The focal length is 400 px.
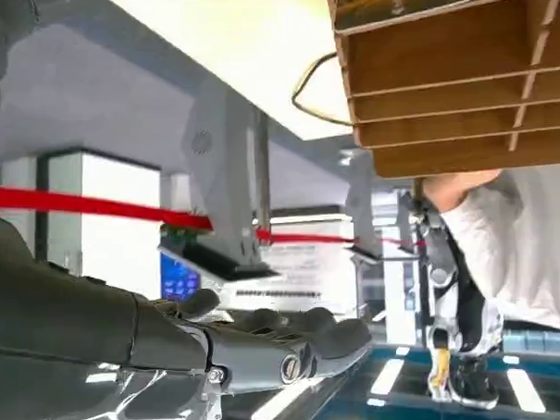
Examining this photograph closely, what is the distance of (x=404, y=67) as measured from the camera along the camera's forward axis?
0.249 meters

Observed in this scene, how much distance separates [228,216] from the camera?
147.3cm

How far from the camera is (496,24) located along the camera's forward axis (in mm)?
236

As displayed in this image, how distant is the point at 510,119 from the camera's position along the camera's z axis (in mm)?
268

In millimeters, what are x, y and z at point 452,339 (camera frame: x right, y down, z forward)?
(757, 570, 1777)

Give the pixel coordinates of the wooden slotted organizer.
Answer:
(474, 85)

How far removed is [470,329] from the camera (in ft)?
6.014

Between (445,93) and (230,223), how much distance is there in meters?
1.247

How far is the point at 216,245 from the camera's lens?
1485 mm

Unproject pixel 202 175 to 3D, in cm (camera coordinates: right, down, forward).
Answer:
(-29.7, -13.2, 151.6)

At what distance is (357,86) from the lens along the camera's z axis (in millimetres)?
256

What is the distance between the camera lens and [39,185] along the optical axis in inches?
129.55
